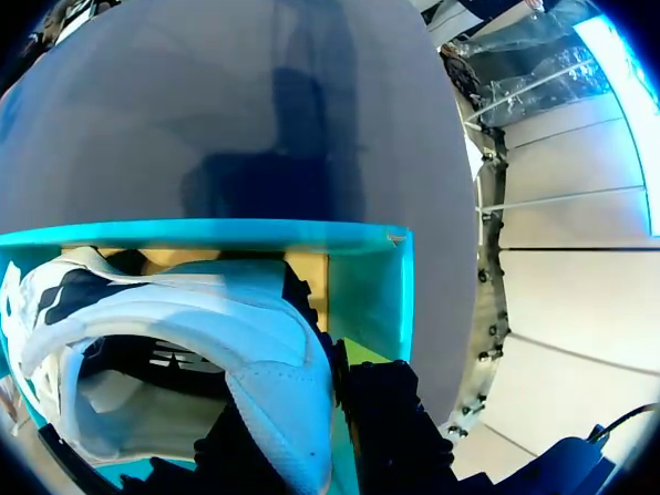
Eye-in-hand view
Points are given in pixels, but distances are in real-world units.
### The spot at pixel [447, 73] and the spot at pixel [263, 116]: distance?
1869 millimeters

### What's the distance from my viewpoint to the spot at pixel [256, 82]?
226 millimeters

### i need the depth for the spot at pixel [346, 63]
259 millimeters

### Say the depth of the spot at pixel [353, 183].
256 millimeters

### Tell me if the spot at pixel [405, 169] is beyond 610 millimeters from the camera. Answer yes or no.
no

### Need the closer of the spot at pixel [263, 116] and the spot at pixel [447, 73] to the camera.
the spot at pixel [263, 116]

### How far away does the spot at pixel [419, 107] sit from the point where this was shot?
289 millimeters

